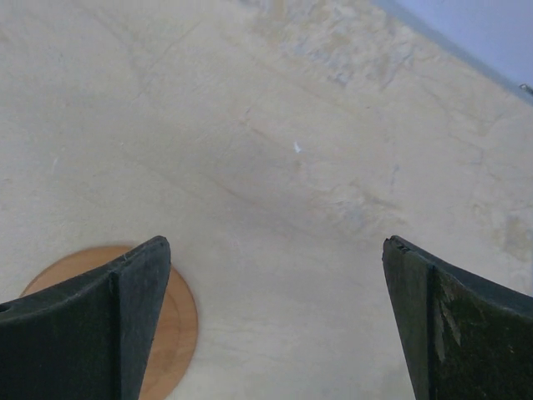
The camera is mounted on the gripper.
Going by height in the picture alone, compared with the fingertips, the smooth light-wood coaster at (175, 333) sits lower.
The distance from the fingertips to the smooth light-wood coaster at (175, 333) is 9.3 cm.
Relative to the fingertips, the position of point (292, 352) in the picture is lower.
